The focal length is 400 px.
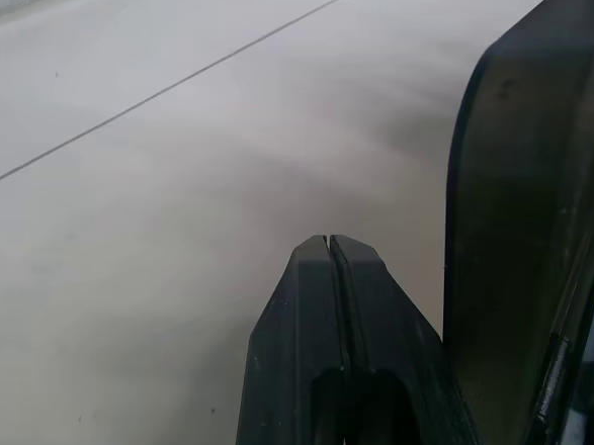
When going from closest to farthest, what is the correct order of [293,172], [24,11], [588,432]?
[588,432] → [293,172] → [24,11]

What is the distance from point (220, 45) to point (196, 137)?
3.57 inches

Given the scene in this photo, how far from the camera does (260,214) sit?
0.467 feet

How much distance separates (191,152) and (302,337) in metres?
0.12

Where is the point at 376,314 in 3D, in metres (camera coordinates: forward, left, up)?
(0.065, -0.013, -0.015)

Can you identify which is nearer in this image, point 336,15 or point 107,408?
point 107,408

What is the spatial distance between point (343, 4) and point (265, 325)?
0.29m

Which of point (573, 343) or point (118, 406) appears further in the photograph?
point (118, 406)

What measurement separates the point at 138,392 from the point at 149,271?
3.8cm

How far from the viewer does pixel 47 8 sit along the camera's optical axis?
24.7 cm

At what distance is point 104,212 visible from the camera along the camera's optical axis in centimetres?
13.8

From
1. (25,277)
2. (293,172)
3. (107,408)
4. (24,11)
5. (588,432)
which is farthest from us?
(24,11)

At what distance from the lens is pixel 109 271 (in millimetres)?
122

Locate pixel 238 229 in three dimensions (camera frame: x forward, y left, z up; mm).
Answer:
(137, 20, -2)

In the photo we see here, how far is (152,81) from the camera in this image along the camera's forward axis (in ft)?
0.65

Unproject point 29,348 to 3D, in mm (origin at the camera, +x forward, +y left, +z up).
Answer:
(102, 70, -33)

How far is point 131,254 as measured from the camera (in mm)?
127

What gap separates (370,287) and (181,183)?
0.10m

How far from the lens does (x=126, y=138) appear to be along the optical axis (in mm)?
167

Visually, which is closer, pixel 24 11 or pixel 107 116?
pixel 107 116

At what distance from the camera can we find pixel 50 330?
10.6 cm

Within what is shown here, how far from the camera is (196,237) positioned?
0.440 feet
